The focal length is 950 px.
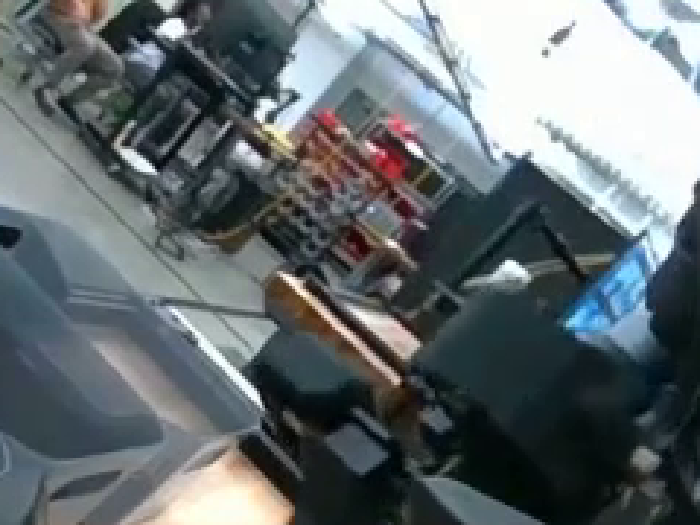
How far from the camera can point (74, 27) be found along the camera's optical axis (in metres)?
4.339

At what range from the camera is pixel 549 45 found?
15.414ft

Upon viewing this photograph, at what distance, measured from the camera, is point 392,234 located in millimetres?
4491

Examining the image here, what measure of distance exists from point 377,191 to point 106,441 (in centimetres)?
409.4

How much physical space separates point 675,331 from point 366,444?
99 mm

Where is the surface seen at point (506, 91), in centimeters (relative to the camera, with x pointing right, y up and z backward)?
(69.3, 78.2, -473.5)

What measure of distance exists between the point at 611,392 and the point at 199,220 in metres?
4.331

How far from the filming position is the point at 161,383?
0.586 meters

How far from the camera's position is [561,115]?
15.559ft

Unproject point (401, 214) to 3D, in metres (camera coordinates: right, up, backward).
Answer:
(0.210, 0.211, -4.497)

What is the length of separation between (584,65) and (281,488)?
166.19 inches

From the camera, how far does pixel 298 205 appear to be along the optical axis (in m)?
4.516

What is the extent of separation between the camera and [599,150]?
474.5cm

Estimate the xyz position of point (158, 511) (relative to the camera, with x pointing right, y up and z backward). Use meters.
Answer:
(-0.116, -0.152, -0.559)

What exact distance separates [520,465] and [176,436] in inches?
9.05

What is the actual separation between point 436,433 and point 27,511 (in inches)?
8.60

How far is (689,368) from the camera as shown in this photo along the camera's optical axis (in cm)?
30.3

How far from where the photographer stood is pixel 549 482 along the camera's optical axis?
0.908ft
